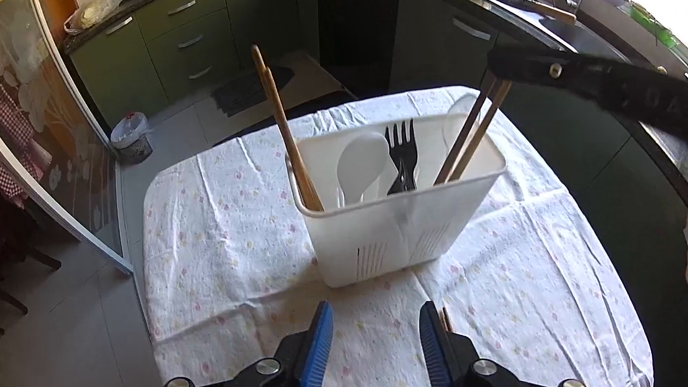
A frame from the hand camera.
how long is the white spoon at <362, 162>
Measure in centimeters. Format: JSON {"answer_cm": 5.0}
Tell me the distance from the viewpoint to the white spoon at <362, 162>. Measure in centimeters. Format: JSON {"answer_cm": 21.4}
For the log: distance between the white spoon at <362, 162> and the chopstick at <308, 191> (centimeters)? Format: JSON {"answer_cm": 5.0}
